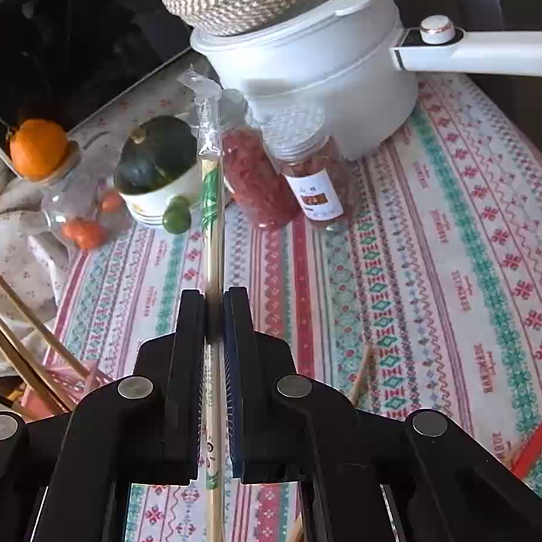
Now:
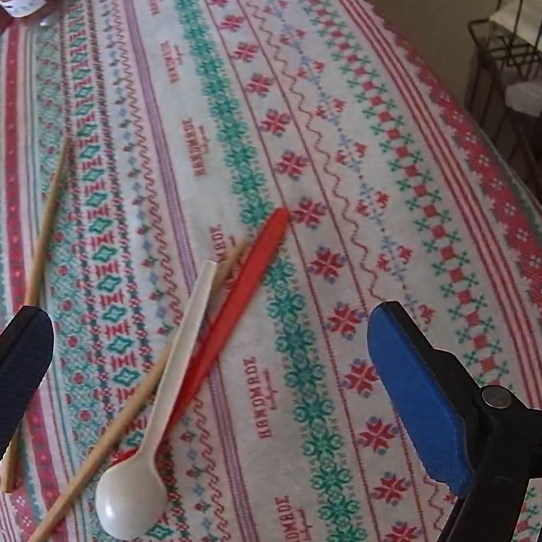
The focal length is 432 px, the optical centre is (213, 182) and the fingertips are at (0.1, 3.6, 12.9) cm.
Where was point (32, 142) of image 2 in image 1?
[329, 341]
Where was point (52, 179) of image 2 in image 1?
[352, 380]
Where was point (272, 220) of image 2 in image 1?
[539, 429]
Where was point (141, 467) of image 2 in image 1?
out of view
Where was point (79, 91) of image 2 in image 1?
[377, 303]
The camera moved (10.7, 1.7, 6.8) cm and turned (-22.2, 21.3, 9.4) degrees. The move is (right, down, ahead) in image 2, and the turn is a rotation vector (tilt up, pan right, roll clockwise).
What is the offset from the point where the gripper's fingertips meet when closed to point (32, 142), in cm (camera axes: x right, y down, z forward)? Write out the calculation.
Match in image 1: (329, 341)
Lens distortion: too large to triangulate
Depth ≈ 30.1 cm
Right of the camera ≈ -13.5 cm
Down from the camera ≈ -3.0 cm
From the fingertips = (right, down, depth) − fingertips = (-13.5, -3.0, 30.1) − (0.1, 3.6, 12.9) = (-13.6, -6.6, 17.2) cm
Would the fingertips close on that exact spot? no
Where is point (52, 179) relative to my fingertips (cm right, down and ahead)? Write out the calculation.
Match in image 1: (352, 380)
Lens distortion: too large to triangulate
Depth ≈ 28.0 cm
Right of the camera ≈ -11.0 cm
Down from the camera ≈ -0.2 cm
From the fingertips = (right, down, depth) − fingertips = (-11.0, -0.2, 28.0) − (0.1, 3.6, 12.9) = (-11.1, -3.8, 15.1) cm
Would the fingertips close on that exact spot? no
